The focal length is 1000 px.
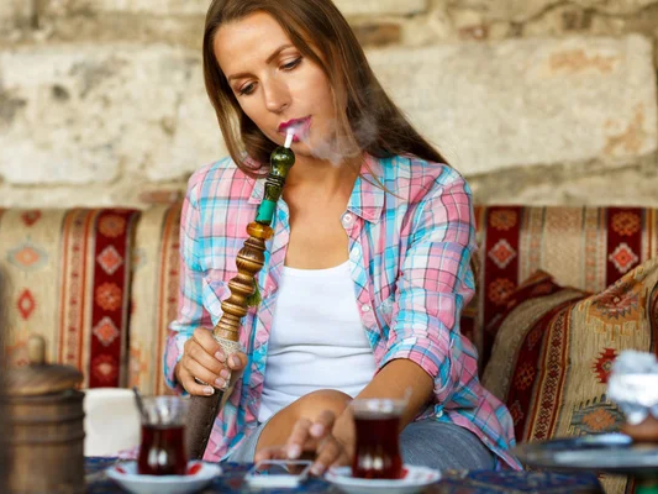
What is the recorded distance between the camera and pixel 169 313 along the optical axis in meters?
2.70

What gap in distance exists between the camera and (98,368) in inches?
107

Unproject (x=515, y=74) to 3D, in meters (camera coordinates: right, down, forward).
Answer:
(0.55, -0.51, 2.95)

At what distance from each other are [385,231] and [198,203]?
436 millimetres

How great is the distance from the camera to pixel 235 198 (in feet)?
7.03

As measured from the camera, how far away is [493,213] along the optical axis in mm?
2668

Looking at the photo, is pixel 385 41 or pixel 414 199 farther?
pixel 385 41

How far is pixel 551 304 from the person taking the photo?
239cm

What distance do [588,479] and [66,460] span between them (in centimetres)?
65

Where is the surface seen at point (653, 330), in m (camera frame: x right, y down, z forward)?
(0.71, 0.18, 2.19)

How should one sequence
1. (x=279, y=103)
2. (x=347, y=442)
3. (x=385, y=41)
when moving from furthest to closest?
(x=385, y=41)
(x=279, y=103)
(x=347, y=442)

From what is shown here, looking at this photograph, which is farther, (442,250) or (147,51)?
(147,51)

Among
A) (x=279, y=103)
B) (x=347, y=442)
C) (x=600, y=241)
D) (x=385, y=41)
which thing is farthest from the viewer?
(x=385, y=41)

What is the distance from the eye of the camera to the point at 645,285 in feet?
7.43

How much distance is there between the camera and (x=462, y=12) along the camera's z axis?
3002 millimetres

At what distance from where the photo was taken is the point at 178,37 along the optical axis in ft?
10.2

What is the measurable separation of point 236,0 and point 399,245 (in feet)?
1.93

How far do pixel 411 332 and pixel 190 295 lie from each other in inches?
21.9

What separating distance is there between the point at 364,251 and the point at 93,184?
4.67 ft

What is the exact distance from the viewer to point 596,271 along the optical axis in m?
2.57

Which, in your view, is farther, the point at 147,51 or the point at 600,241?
the point at 147,51

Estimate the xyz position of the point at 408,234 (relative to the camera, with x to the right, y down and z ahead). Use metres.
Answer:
(0.16, -0.03, 2.03)

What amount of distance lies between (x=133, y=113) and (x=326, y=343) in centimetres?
142
